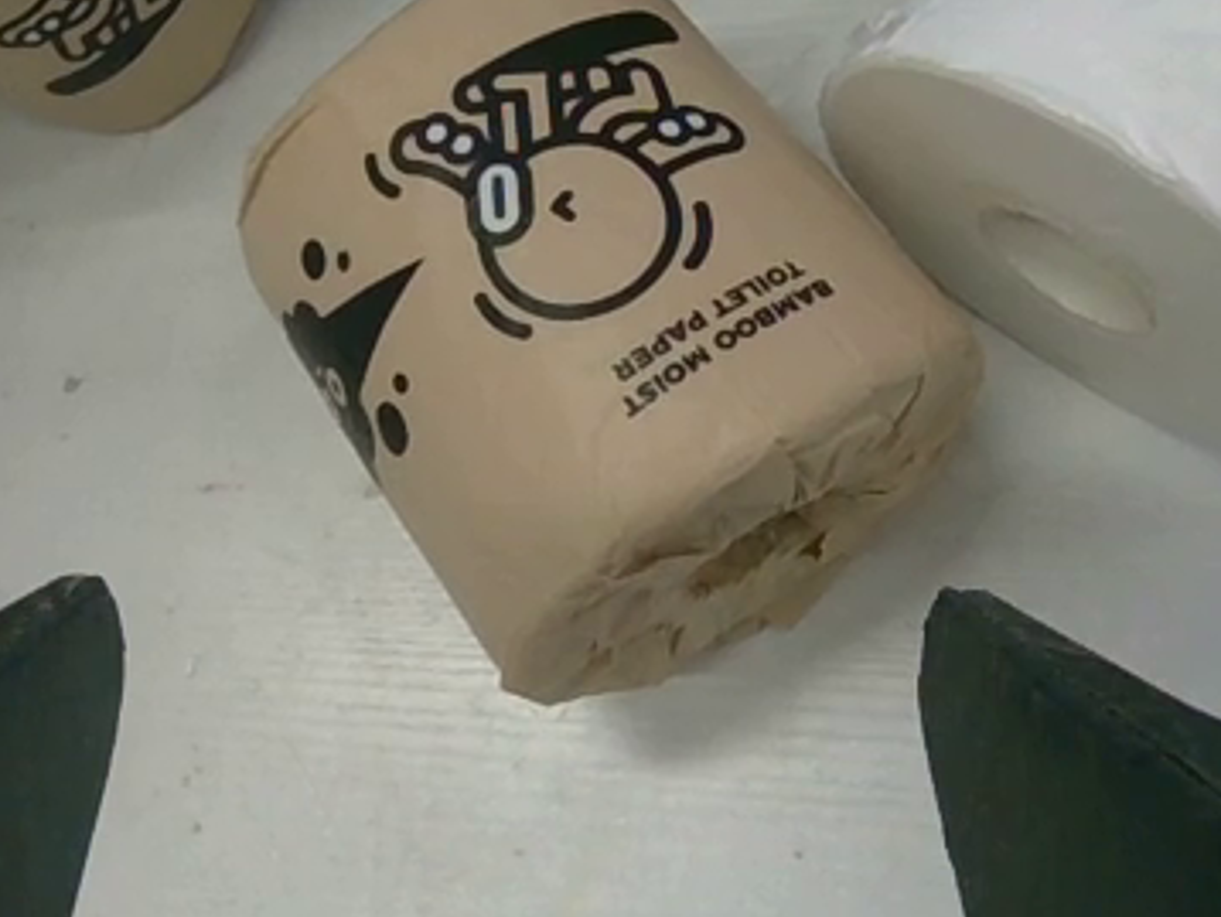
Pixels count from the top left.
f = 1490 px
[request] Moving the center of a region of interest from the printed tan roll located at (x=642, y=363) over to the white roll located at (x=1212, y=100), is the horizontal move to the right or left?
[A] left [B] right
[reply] B
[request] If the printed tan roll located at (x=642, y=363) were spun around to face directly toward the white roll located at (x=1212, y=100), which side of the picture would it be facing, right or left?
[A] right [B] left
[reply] A
